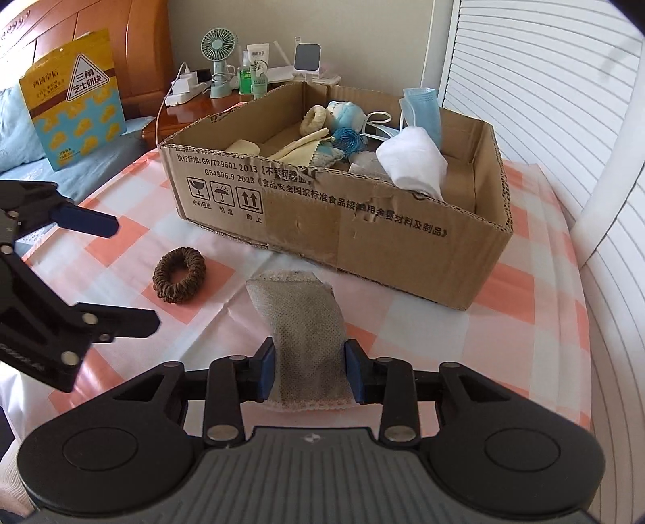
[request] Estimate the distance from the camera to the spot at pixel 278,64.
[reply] Approximately 0.784 metres.
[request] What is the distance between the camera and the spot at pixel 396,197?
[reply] That's 0.152 metres.
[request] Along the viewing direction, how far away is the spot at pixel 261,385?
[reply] 0.092 metres, roughly.
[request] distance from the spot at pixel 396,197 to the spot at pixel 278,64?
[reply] Estimated: 0.911 metres.
